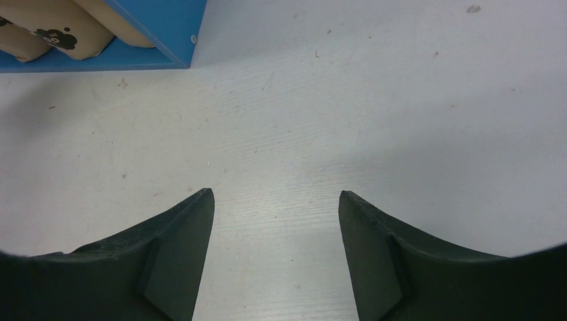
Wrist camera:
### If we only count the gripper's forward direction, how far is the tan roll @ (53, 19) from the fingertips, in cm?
About 25.0 centimeters

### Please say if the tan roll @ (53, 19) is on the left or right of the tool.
Left

